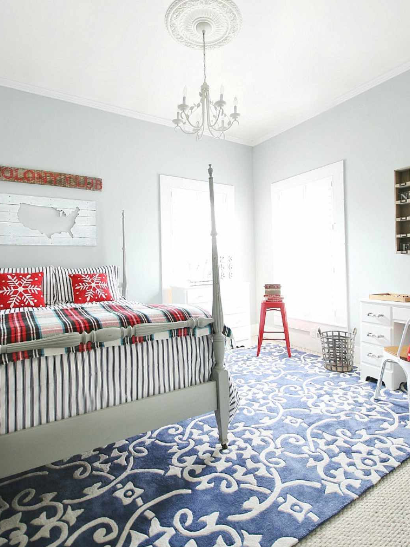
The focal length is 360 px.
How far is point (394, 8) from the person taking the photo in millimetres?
2473

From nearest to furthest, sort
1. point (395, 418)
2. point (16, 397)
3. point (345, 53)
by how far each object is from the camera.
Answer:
point (16, 397) → point (395, 418) → point (345, 53)

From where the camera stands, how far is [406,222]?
3246 millimetres

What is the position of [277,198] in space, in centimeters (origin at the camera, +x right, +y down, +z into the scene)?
(95, -99, 468)

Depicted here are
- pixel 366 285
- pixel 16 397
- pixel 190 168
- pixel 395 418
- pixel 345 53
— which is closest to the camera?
pixel 16 397

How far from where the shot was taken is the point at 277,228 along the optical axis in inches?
185

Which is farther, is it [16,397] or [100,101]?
[100,101]

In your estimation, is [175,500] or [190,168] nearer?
[175,500]

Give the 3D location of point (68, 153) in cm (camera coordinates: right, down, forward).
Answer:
(-141, -123, 368)

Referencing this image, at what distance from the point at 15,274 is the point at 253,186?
10.9ft

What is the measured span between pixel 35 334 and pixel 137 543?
0.90 metres

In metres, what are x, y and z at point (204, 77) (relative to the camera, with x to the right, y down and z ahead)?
(0.00, -1.67, 3.05)

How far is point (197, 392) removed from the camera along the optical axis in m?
1.90

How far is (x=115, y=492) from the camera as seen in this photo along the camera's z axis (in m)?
1.64

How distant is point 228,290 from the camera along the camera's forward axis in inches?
163

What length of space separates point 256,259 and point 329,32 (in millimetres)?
2867

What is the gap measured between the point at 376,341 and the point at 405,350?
1.88 feet

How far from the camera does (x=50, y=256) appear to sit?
360cm

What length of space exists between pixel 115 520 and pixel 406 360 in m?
1.91

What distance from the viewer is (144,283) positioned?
163 inches

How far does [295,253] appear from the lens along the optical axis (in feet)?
14.6

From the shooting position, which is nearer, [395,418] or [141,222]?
[395,418]

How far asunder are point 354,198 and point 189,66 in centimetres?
206
